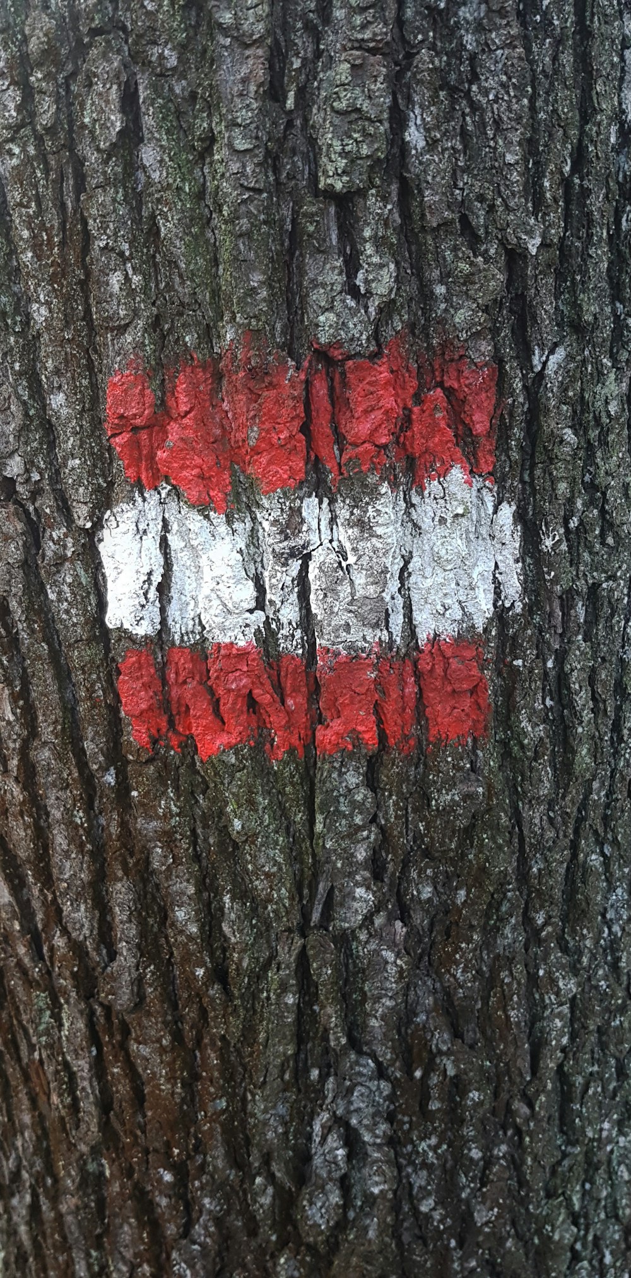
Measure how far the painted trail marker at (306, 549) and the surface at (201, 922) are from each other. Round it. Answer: 5 inches
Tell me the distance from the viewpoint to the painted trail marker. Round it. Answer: 14 inches
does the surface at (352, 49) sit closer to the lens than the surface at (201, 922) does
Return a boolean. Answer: True
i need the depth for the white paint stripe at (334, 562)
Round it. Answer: 14 inches
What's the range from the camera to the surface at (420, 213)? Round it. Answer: 14 inches
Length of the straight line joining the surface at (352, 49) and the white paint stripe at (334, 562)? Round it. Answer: 6 inches
